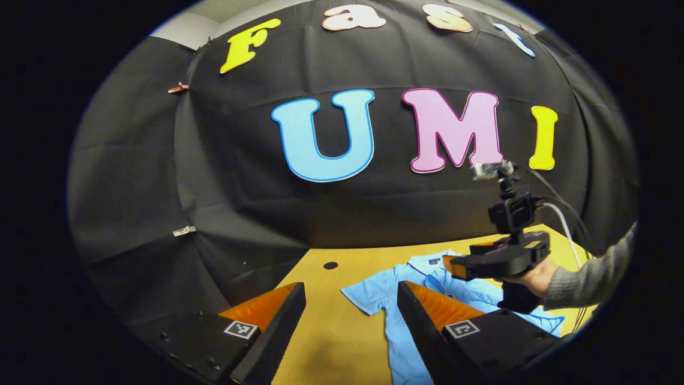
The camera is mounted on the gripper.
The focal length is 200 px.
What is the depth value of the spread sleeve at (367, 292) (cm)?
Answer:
Roughly 46.0 centimetres from the viewpoint.
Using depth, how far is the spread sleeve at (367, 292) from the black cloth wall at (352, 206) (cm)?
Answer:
My estimate is 31.5 centimetres.
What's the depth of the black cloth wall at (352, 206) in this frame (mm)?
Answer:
Looks like 632 millimetres.
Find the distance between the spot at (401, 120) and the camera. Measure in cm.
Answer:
I'd say 50.4 centimetres.
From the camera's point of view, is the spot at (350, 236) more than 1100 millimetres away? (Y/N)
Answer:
N.
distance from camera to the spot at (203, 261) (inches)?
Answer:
Roughly 20.7 inches from the viewpoint.
